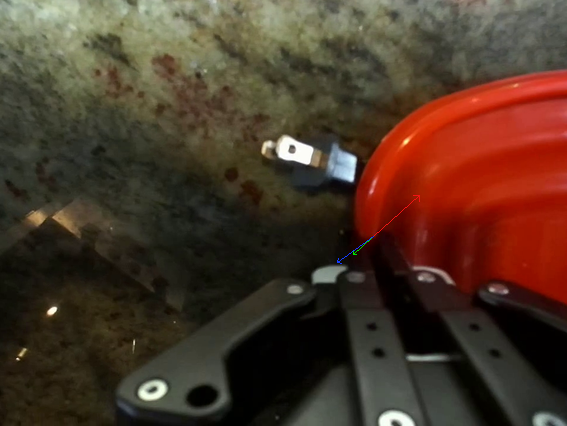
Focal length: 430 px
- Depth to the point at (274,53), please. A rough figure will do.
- 6 inches
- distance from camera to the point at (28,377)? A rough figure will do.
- 8 inches
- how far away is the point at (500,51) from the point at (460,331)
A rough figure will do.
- 5 inches
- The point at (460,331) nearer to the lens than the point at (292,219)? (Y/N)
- Y
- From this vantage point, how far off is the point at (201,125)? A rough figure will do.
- 7 inches
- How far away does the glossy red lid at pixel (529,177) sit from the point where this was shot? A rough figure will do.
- 7 inches
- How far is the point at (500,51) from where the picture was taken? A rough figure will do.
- 7 inches
